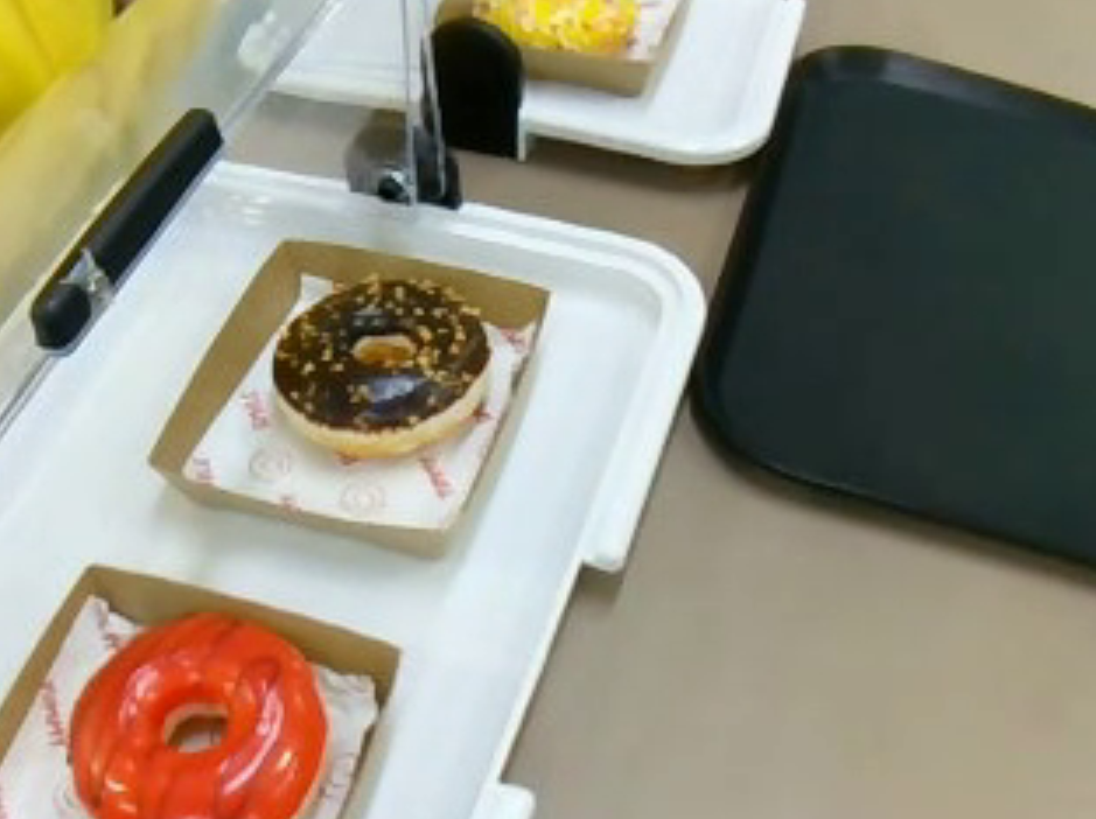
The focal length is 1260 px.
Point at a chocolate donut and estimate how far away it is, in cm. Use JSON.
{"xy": [383, 362], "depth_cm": 53.0}
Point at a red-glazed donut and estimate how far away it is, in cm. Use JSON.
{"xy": [183, 806], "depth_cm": 41.3}
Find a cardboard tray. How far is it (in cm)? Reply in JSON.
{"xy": [516, 306], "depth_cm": 55.7}
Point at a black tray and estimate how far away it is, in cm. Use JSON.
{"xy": [968, 323], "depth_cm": 56.3}
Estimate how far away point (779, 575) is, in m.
0.493
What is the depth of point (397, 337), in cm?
53.7
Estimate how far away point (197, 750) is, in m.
0.441
